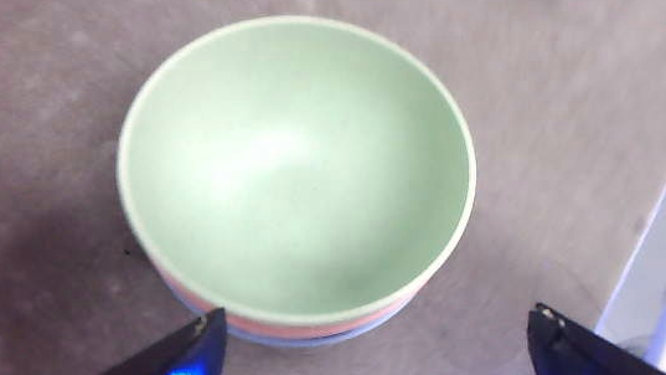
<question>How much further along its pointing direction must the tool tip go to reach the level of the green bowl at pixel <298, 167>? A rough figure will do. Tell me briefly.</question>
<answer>22 centimetres.</answer>
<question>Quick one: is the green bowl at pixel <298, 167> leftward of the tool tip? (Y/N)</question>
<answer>Y</answer>
